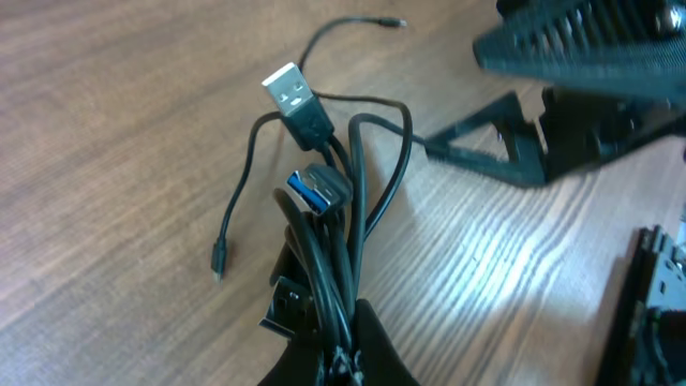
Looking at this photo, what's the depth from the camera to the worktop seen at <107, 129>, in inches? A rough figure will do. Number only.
9
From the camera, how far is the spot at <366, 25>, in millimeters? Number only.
337
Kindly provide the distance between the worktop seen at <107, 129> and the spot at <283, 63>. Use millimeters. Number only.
137
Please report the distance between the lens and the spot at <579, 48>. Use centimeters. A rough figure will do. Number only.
13
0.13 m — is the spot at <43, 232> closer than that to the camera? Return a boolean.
false
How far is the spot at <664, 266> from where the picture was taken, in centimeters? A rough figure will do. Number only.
37
